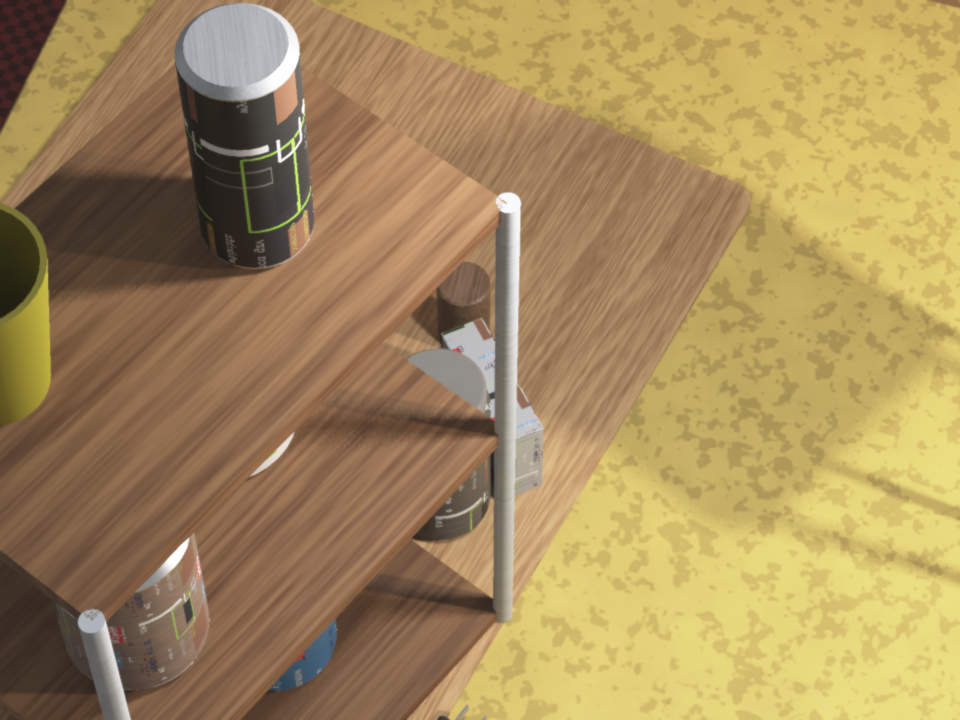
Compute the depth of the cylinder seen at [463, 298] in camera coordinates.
Roughly 1.70 meters.
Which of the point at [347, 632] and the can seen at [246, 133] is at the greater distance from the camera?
The point at [347, 632].
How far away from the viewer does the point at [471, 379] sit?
Roughly 1.58 meters.
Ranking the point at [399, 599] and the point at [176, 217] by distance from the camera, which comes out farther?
The point at [399, 599].
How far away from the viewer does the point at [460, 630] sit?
Roughly 1.63 meters.
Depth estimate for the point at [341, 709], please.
Roughly 1.60 meters.
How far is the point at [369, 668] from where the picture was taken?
Roughly 1.61 meters.
